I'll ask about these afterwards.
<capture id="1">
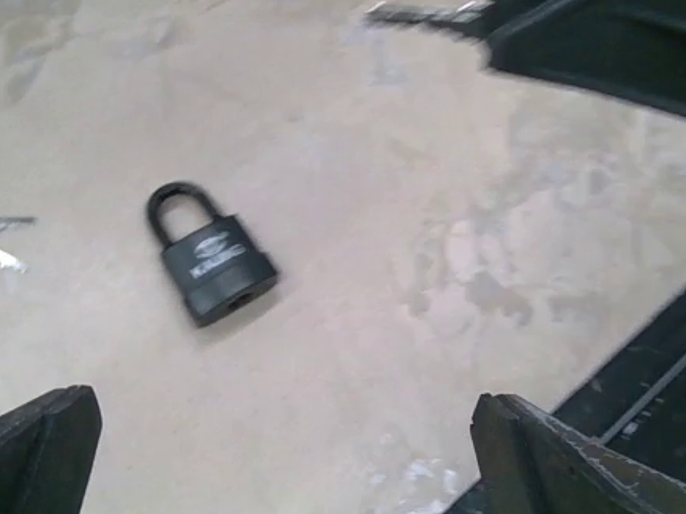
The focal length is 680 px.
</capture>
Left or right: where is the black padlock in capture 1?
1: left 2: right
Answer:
1
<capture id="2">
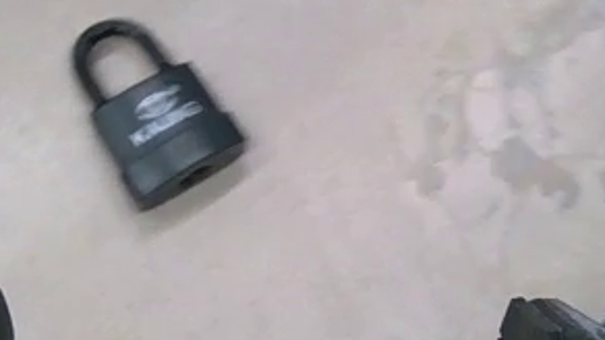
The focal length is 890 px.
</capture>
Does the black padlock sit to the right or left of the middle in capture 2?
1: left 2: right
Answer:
1
